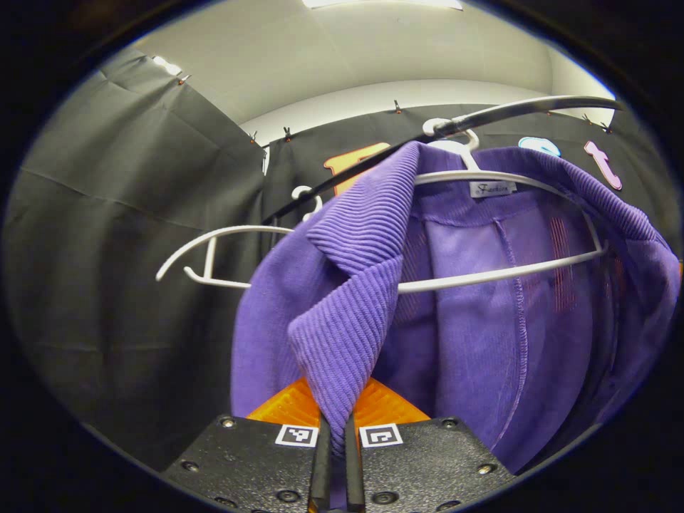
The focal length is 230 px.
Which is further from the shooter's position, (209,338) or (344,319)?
(209,338)

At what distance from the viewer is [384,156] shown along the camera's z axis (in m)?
0.255

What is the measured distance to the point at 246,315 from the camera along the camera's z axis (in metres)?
0.142

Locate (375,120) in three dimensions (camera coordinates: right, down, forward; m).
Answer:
(0.157, -0.734, 0.891)

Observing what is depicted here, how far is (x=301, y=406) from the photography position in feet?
0.271

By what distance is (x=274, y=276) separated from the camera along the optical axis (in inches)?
5.93

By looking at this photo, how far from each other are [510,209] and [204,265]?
0.763m

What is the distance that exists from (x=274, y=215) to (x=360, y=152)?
603 mm

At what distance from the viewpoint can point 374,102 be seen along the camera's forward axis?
1592 mm

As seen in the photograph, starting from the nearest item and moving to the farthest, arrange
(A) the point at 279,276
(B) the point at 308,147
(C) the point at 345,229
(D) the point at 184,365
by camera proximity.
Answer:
(C) the point at 345,229 → (A) the point at 279,276 → (D) the point at 184,365 → (B) the point at 308,147

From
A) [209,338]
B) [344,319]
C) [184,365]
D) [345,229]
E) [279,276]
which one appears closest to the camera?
[344,319]

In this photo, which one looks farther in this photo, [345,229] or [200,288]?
[200,288]

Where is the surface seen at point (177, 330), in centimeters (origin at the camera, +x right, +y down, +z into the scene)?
(-45.3, 23.0, 47.4)

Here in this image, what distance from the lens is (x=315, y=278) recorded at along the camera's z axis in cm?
13.9

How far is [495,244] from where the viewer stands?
16.6cm

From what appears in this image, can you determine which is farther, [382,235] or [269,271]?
[269,271]

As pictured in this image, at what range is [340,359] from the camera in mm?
93

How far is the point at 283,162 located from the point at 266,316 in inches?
44.32

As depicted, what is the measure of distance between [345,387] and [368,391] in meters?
0.018

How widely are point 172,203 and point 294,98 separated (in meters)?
2.245

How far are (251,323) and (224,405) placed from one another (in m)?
0.740

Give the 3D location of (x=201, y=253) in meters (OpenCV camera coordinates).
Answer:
(-0.448, -0.013, 0.632)

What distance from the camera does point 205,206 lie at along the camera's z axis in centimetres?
67.1
